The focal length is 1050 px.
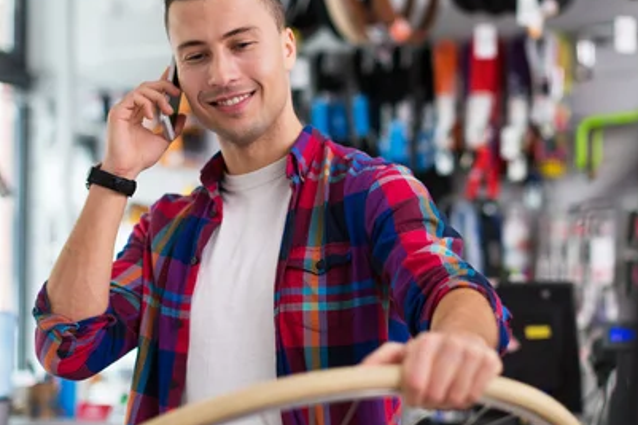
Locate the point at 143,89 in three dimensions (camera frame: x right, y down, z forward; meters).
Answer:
(-0.27, -0.19, 1.66)

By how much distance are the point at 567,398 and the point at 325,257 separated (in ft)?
5.85

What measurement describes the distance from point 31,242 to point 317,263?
4.74m

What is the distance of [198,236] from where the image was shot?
1609mm

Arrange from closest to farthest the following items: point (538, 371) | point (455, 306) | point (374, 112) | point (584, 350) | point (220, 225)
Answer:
point (455, 306) → point (220, 225) → point (538, 371) → point (584, 350) → point (374, 112)

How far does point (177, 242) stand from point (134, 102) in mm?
228

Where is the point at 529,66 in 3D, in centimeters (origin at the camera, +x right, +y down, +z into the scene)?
(91, -63, 451)

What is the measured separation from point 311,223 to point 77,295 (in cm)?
35

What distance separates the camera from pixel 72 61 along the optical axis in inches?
231

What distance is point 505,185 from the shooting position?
186 inches

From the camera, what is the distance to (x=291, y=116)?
164 cm

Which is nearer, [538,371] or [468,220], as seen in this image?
[538,371]

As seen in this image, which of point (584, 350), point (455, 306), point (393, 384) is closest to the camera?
point (393, 384)

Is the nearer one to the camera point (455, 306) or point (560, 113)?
point (455, 306)

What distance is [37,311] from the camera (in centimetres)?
154

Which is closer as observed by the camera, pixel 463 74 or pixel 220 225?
pixel 220 225

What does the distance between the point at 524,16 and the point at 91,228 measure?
2.98m

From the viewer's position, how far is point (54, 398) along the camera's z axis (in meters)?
4.08

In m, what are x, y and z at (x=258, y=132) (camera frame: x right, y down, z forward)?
(-0.09, -0.12, 1.56)

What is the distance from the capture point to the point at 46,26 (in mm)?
5998

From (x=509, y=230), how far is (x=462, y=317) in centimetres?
360

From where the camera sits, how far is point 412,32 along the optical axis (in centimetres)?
462

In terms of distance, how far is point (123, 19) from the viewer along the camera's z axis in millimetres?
5738
